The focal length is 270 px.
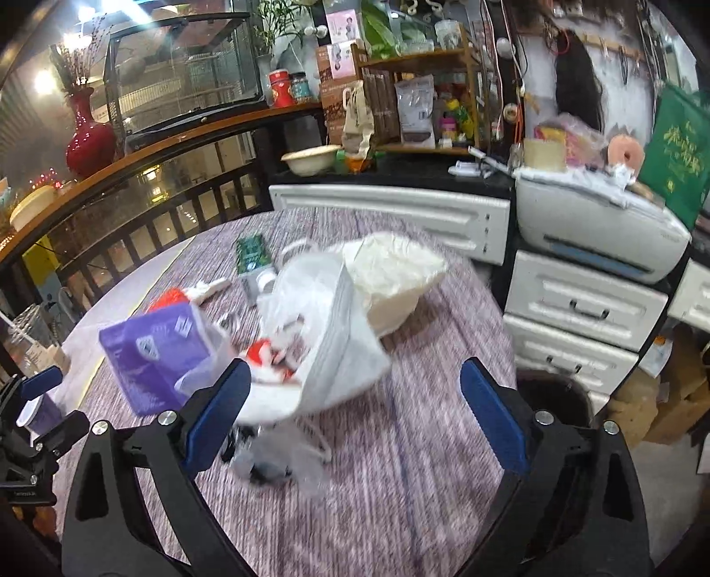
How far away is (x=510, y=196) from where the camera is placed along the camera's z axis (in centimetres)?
47.3

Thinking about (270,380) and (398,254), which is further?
(398,254)

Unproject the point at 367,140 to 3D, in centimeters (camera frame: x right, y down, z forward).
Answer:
(2.8, -38.2, 63.9)

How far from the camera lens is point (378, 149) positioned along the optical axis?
0.771 metres

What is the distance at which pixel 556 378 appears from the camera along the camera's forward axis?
33.2 centimetres

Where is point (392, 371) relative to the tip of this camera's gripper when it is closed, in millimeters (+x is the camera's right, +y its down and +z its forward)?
(29, 34, 91)

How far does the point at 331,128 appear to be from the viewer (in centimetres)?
93.0

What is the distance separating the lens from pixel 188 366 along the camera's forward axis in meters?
0.171

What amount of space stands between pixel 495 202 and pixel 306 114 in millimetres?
927

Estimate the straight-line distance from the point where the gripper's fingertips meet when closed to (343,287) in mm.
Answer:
42

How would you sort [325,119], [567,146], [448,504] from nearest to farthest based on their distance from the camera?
[448,504] → [567,146] → [325,119]

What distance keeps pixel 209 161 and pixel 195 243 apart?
95.9 centimetres

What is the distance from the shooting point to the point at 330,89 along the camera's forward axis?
816mm

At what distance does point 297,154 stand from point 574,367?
1.021m

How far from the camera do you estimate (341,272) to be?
0.154 meters

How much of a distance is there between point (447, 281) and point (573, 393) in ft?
0.972

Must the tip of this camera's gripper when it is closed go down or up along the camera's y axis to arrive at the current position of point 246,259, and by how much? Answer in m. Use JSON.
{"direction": "up", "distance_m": 0.071}

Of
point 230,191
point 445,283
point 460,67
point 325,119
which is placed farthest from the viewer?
point 230,191

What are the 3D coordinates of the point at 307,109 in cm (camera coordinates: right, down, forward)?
(-20.2, -72.9, 94.0)

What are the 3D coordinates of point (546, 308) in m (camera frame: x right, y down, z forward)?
(0.456, 0.051, 0.539)

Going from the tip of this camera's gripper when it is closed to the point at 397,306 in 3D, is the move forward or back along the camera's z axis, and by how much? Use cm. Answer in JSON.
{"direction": "forward", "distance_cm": 6.9}

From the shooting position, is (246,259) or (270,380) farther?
(246,259)

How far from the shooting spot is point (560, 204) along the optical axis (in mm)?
382

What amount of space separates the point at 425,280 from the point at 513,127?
29.65 inches

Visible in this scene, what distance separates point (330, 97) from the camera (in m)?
0.840

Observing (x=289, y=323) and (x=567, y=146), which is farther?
(x=567, y=146)

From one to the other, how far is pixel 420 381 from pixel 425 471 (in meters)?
0.077
